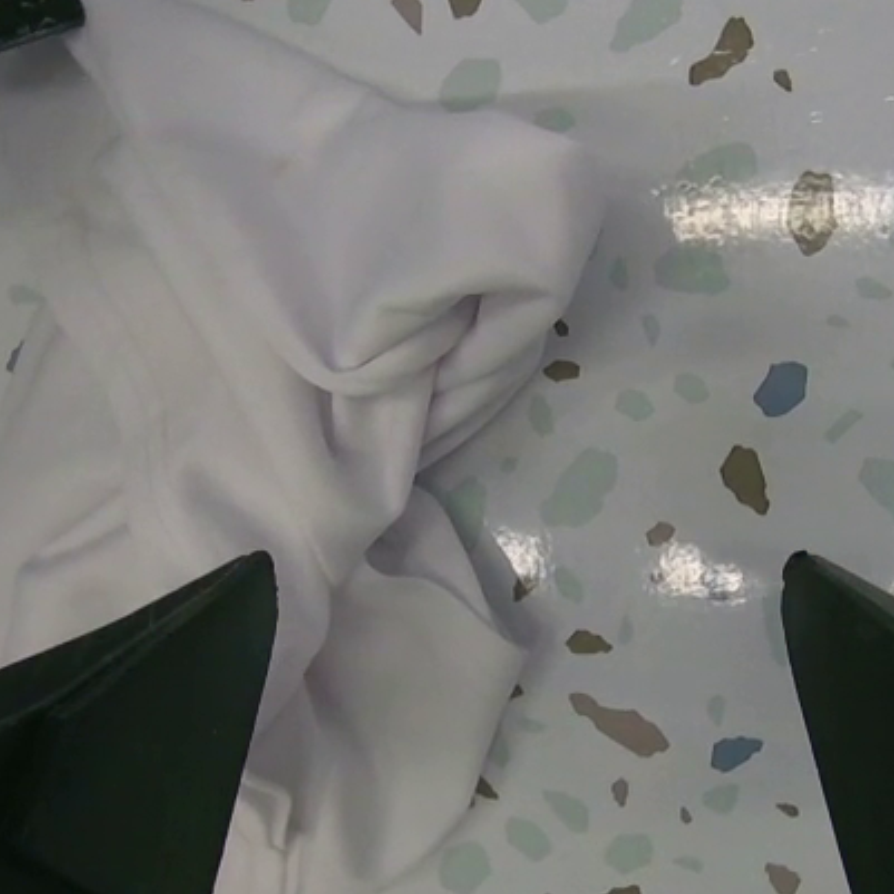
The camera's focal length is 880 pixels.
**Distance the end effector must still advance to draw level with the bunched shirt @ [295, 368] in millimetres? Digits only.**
78

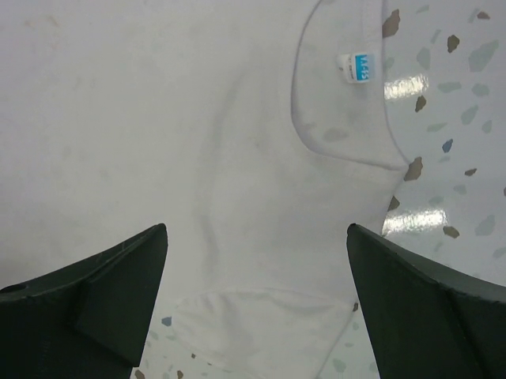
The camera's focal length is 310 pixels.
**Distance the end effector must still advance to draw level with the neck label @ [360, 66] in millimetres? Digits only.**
167

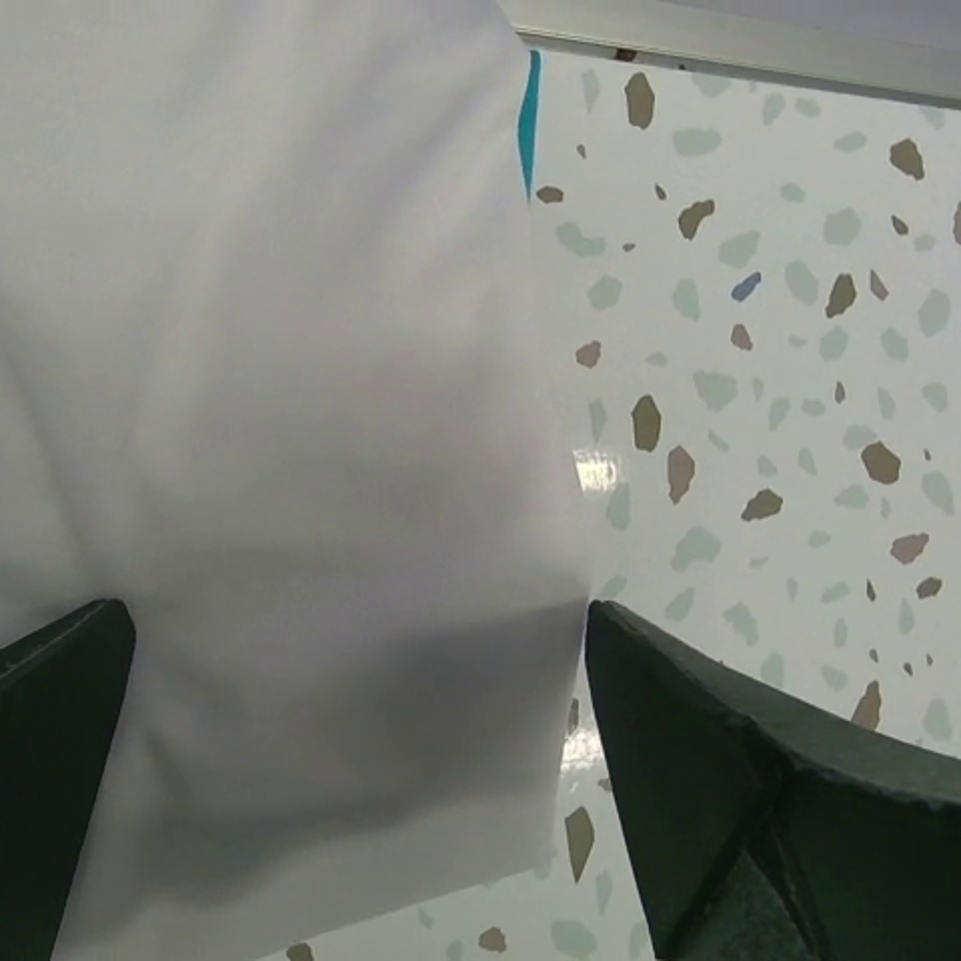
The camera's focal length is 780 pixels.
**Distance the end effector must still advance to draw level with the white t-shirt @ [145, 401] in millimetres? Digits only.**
27

